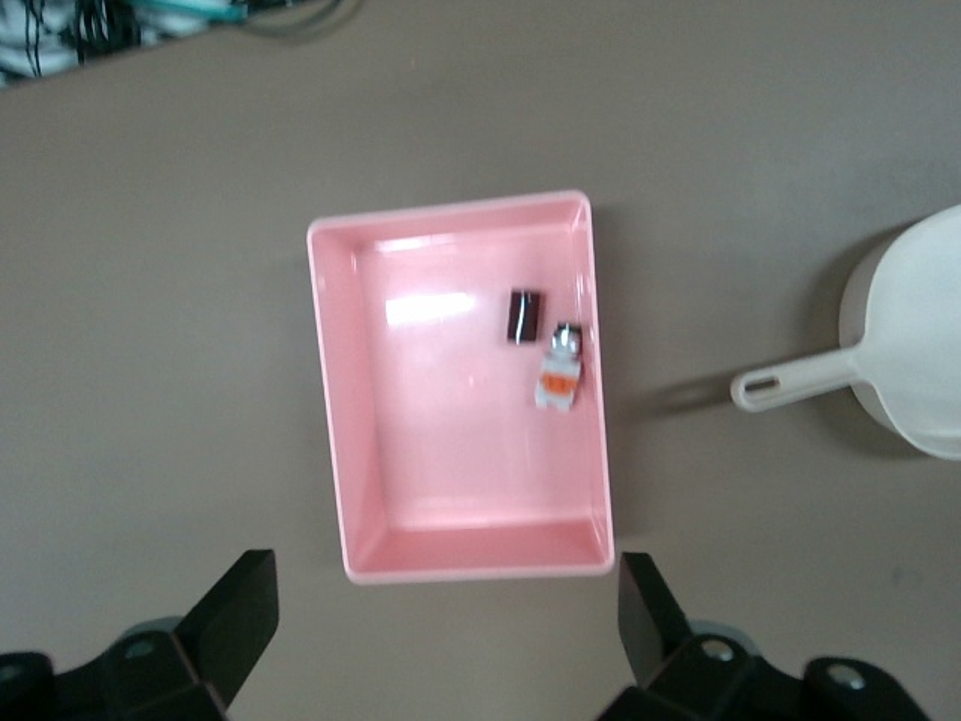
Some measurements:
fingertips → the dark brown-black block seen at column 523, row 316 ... 0.42 m
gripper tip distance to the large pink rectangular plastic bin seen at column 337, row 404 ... 0.40 m
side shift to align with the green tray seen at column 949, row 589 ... green tray not found
